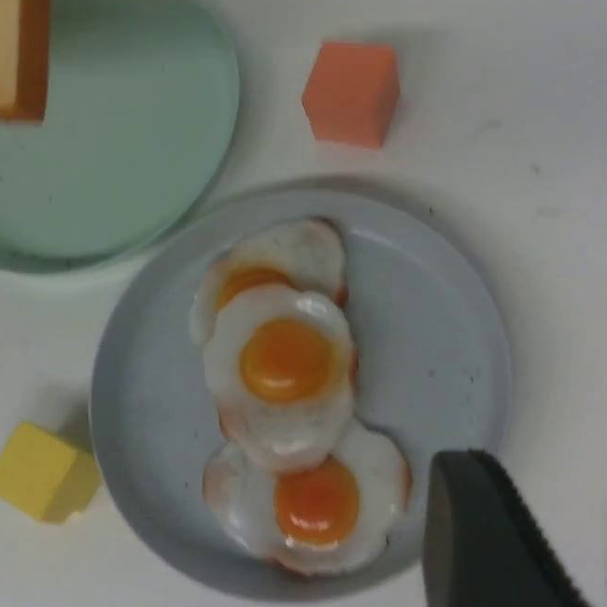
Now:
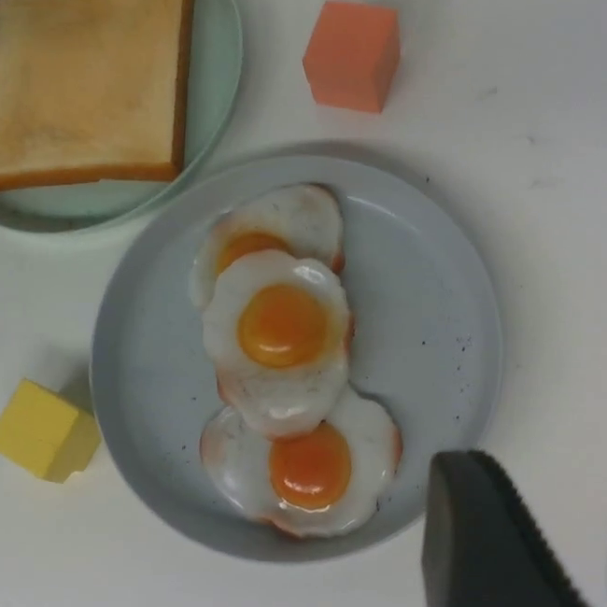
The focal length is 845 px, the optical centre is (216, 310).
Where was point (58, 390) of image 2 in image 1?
[56, 431]
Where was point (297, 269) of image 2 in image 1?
[299, 302]
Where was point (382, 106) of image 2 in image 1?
[382, 142]
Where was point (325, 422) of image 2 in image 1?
[331, 456]
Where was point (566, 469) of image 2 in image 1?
[580, 501]
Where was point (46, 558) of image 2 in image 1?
[45, 605]
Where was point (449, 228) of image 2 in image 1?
[451, 258]
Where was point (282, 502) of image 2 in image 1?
[288, 540]
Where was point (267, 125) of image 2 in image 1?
[266, 162]
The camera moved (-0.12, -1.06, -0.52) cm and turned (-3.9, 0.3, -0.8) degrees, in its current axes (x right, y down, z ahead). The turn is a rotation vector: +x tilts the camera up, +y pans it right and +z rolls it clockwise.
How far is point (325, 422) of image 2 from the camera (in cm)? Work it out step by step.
In image 1: (331, 456)
Lens distortion: small
Corrected for the turn = (331, 456) rotated by (3.9, -0.3, 0.8) degrees = (324, 399)
Shift in y = 399 - 422 = -23 px
Pixels from centre = 399 - 310 = 89 px
Depth = (focal length × move down - pixels from centre × move ahead) / shift = (845 × (-1.06) - 89 × (-0.52)) / (-23) = (-895.7 - (-46.28)) / (-23) = -849.42 / (-23) = 36.9 cm
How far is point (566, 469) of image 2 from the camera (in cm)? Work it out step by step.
In image 1: (580, 501)
Lens distortion: small
Corrected for the turn = (580, 501) rotated by (3.9, -0.3, 0.8) degrees = (568, 446)
Shift in y = 446 - 469 = -23 px
Pixels from centre = 446 - 310 = 136 px
Depth = (focal length × move down - pixels from centre × move ahead) / shift = (845 × (-1.06) - 136 × (-0.52)) / (-23) = (-895.7 - (-70.72)) / (-23) = -824.98 / (-23) = 35.9 cm
